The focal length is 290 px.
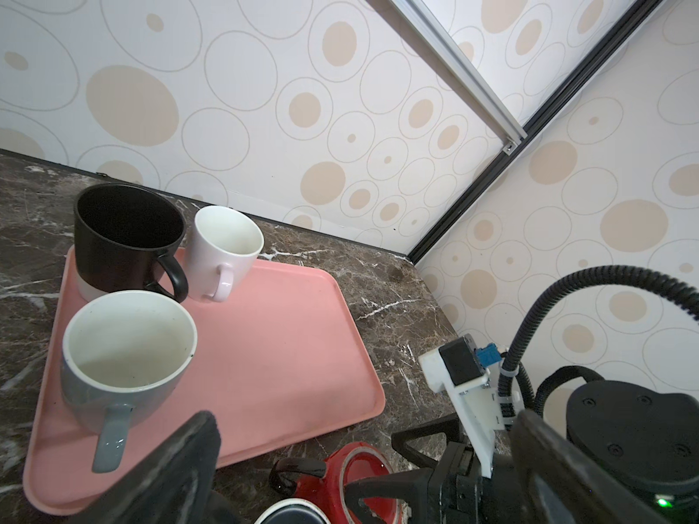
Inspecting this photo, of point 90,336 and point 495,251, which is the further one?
point 495,251

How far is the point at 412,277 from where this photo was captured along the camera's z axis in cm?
82.8

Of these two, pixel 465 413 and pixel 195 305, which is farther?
pixel 195 305

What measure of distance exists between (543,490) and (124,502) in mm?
103

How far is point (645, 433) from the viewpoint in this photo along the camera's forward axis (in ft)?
0.469

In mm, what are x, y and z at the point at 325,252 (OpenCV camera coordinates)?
(-51, -19, 654)

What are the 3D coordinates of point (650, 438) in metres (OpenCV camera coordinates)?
(0.153, 0.083, 0.141)

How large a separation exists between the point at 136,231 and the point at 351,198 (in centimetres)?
45.8

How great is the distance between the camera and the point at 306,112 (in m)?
0.530

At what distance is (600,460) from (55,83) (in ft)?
2.059

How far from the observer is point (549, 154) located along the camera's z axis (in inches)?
28.19

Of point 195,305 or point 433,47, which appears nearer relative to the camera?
point 195,305

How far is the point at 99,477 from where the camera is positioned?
24.1cm

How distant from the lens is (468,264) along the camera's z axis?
0.845 metres

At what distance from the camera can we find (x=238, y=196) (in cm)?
59.2

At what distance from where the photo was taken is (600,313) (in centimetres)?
60.8

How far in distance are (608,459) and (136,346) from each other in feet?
1.153

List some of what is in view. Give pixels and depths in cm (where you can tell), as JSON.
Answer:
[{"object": "dark cup", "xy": [129, 236]}, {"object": "gray mug", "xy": [129, 354], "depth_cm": 28.2}]
